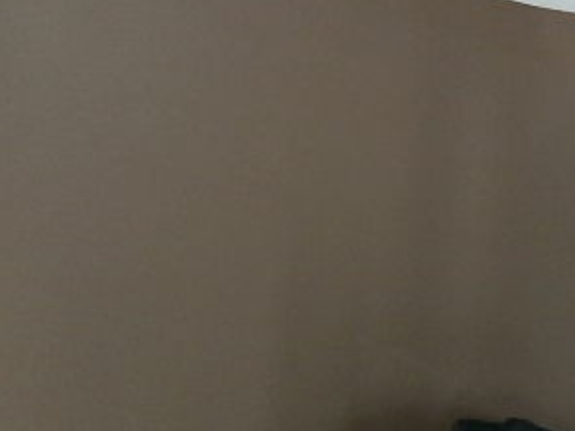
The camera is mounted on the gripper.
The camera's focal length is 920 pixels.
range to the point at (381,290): 37.9 cm
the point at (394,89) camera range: 41.0 cm
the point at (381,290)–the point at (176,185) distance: 9.3 cm
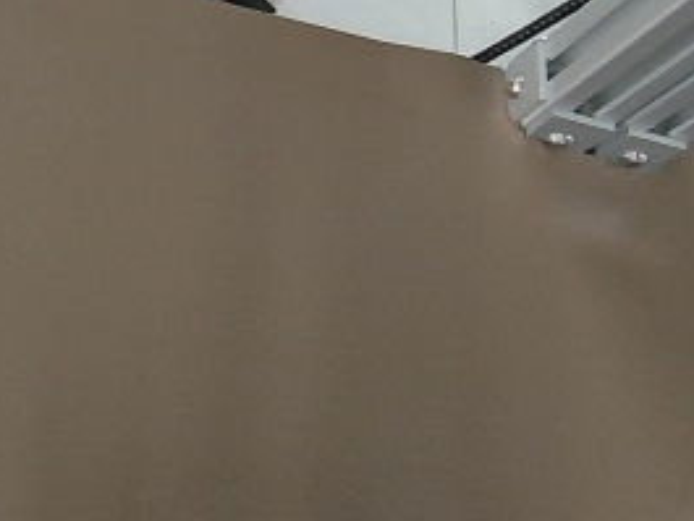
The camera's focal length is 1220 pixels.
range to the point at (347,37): 44.8 cm
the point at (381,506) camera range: 39.1 cm
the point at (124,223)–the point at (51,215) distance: 2.4 cm
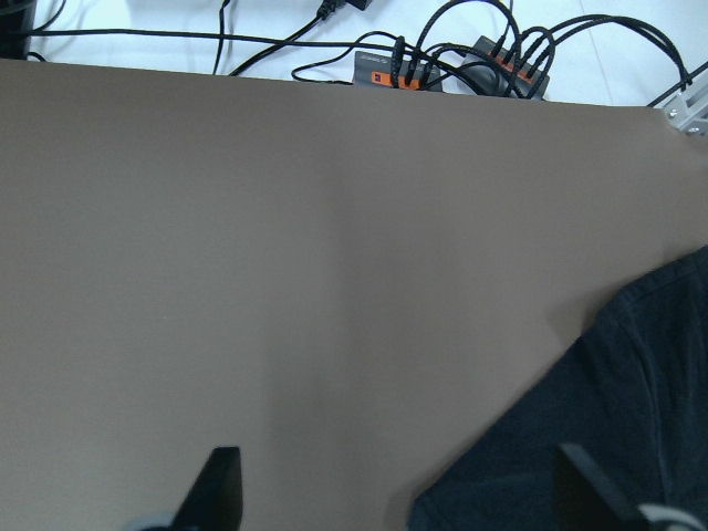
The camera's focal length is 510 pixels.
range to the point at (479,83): 55.7 cm
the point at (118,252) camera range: 36.8 cm
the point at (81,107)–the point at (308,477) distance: 34.2 cm
